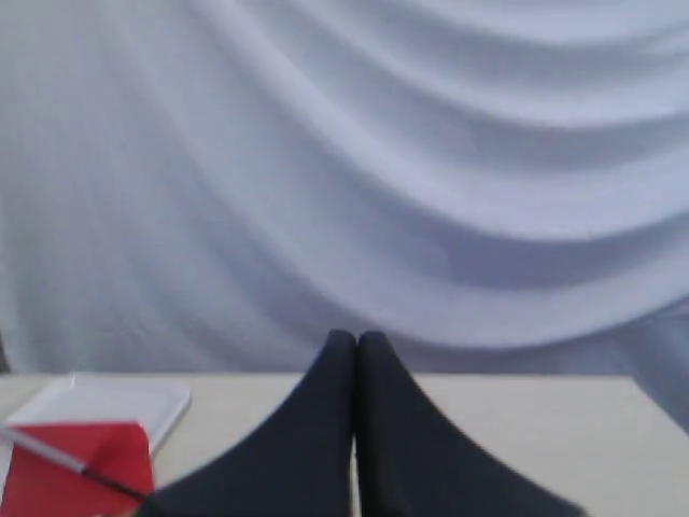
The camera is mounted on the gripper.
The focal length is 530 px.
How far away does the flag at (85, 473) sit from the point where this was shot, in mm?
The flag at (85, 473) appears at a camera distance of 549 millimeters.
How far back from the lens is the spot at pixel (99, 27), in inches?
The distance from the camera to the spot at pixel (99, 27) is 44.9 inches.
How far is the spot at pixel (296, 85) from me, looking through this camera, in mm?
The range from the camera to the spot at pixel (296, 85) is 1181 millimeters.
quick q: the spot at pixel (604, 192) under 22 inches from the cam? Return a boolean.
false
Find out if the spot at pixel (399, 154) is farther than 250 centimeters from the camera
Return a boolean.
false
